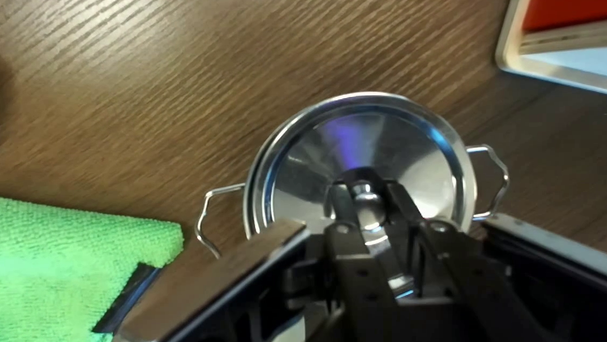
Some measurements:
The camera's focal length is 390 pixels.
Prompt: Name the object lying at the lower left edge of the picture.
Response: It is a bright green cloth.

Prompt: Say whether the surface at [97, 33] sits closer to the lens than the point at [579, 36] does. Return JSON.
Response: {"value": false}

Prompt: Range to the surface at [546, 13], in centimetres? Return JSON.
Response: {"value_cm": 16.6}

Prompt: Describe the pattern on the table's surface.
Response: It has a brown wood-grain pattern with fine streaks.

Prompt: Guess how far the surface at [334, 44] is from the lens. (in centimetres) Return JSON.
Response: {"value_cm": 19.4}

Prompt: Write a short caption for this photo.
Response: Gripper reaching for a pot lid

